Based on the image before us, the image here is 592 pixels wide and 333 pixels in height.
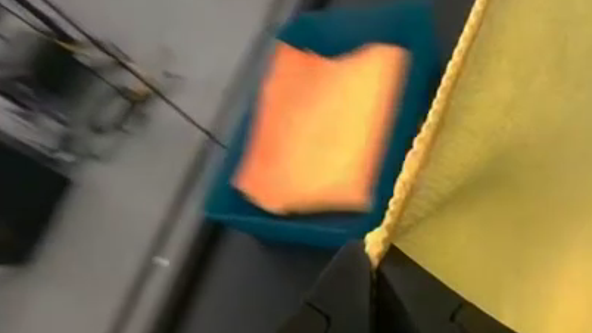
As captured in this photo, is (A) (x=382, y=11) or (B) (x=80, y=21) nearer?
(A) (x=382, y=11)

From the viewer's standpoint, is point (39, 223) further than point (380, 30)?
Yes

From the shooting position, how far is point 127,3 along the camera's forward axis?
3.402 metres

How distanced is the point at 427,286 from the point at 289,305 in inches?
14.98

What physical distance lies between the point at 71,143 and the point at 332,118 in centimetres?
260.4

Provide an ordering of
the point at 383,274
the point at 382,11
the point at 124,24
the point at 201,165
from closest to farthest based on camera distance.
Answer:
1. the point at 383,274
2. the point at 382,11
3. the point at 201,165
4. the point at 124,24

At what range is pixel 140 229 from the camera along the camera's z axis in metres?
2.069

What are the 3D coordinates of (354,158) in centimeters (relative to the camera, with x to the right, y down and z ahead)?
(5.7, -0.8, 46.3)

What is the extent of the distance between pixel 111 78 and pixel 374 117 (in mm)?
2768

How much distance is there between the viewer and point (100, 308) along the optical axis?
1.937 m

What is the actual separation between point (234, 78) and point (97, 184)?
866 mm

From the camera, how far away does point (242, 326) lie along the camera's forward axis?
0.457 metres

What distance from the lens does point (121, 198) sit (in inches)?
88.93

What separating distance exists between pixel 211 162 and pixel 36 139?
138.4cm

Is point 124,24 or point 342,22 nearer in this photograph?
point 342,22

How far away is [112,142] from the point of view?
2558mm

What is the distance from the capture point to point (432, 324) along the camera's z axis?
0.065 metres

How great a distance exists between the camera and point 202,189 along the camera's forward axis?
6.558ft

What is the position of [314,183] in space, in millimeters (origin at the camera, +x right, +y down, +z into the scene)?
(19, 17, 473)

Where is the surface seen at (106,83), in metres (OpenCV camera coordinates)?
(-1.125, -0.494, 2.929)

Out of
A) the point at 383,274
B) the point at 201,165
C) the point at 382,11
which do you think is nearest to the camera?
the point at 383,274

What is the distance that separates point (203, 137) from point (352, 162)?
177.7cm

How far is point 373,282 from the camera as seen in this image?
0.084m
